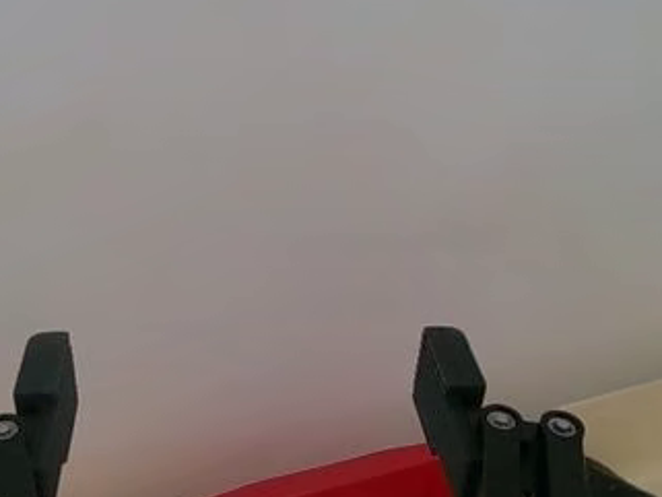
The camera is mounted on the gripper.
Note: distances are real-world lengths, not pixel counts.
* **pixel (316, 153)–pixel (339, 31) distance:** 0.056 meters
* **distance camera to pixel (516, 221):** 0.465 meters
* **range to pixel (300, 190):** 0.392 meters
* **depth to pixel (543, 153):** 0.449 meters
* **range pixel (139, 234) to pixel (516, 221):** 0.212 meters
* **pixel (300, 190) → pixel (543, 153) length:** 0.141 meters
